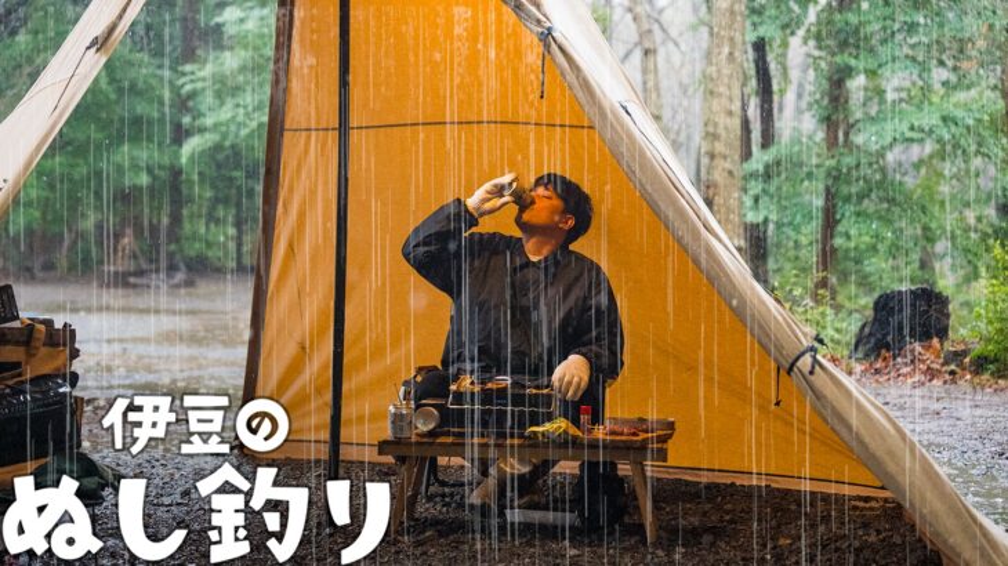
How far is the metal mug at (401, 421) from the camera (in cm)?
427.7
